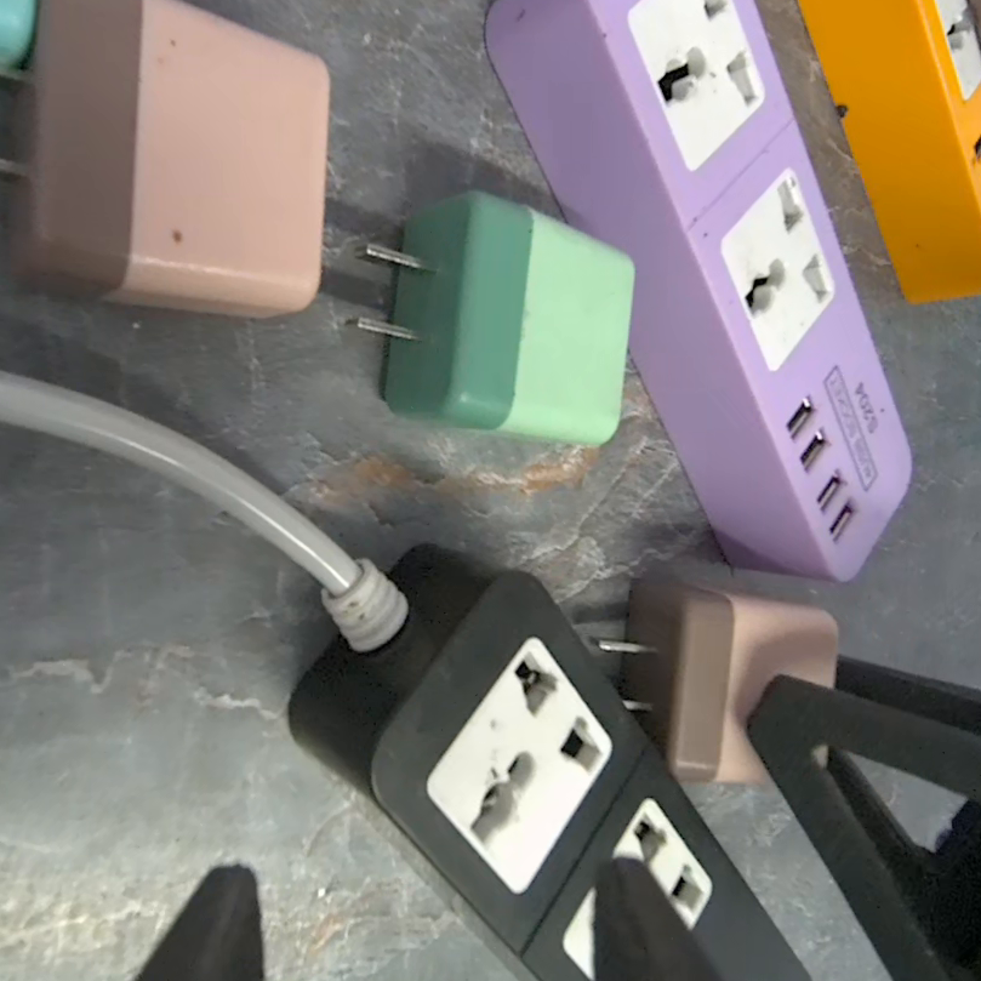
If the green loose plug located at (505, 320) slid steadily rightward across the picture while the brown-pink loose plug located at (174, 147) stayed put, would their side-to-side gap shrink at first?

no

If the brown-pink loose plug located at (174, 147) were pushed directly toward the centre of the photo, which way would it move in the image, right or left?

right

